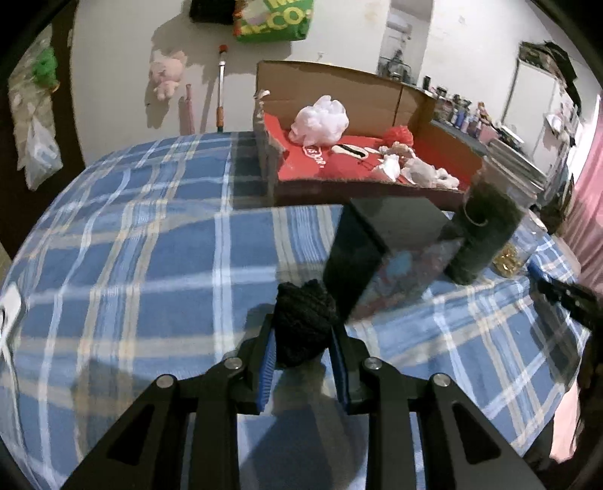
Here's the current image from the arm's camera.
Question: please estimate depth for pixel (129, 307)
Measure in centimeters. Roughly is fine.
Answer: 12

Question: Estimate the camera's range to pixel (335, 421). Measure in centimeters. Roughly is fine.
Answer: 10

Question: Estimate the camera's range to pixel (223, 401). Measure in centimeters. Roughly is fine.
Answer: 6

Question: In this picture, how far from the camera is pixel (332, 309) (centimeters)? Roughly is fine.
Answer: 11

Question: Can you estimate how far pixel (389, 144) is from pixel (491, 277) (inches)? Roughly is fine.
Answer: 11

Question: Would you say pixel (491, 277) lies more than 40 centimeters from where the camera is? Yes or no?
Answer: no

